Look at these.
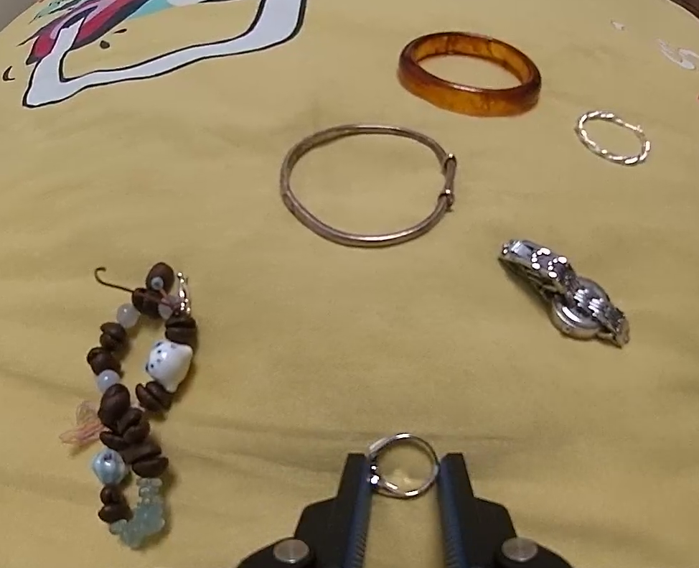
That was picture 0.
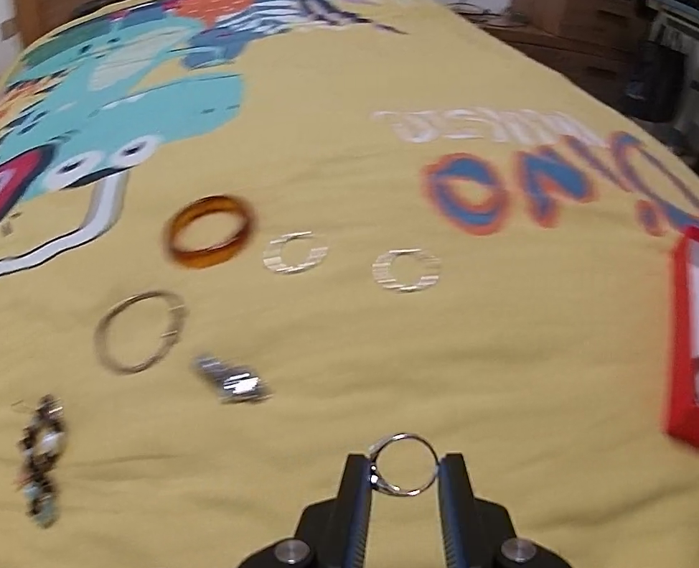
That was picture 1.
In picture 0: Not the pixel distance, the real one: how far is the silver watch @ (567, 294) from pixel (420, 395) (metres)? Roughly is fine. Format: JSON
{"answer_m": 0.06}
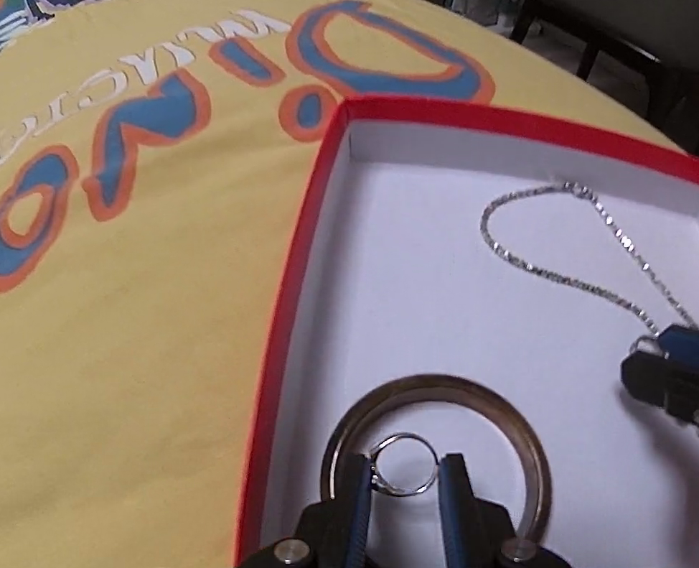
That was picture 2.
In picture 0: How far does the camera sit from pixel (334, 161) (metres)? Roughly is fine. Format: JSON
{"answer_m": 0.17}
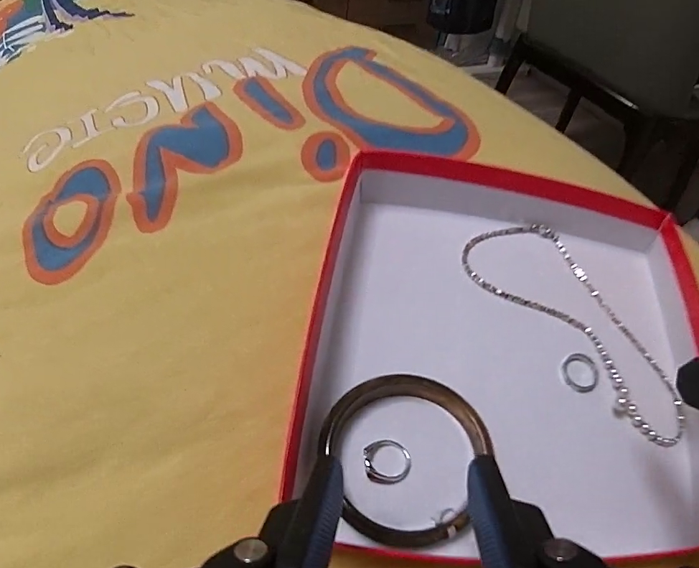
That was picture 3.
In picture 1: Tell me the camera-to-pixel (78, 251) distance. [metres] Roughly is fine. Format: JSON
{"answer_m": 0.35}
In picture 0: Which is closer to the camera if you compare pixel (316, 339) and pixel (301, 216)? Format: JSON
{"answer": "pixel (316, 339)"}
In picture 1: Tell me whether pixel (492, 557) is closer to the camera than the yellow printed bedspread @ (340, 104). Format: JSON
{"answer": true}
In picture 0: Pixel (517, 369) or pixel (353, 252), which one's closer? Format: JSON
{"answer": "pixel (517, 369)"}
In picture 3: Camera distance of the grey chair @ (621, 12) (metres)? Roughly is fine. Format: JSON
{"answer_m": 0.61}
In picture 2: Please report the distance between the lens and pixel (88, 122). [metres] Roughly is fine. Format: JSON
{"answer_m": 0.27}
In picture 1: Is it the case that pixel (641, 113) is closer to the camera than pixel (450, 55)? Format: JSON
{"answer": false}
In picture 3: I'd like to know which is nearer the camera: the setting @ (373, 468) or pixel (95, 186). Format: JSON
{"answer": "setting @ (373, 468)"}
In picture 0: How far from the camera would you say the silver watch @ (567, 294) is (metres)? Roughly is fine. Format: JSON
{"answer_m": 0.13}
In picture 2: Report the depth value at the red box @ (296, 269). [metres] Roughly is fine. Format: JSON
{"answer_m": 0.15}
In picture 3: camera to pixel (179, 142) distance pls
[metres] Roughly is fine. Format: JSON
{"answer_m": 0.31}
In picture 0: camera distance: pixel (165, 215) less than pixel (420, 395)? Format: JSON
{"answer": false}
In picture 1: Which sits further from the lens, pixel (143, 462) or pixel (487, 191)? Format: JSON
{"answer": "pixel (487, 191)"}
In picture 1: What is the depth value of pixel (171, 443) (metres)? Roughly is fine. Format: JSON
{"answer_m": 0.23}
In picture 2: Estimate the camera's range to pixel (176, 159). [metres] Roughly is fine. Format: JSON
{"answer_m": 0.23}
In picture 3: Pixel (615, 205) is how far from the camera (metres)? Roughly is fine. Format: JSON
{"answer_m": 0.24}
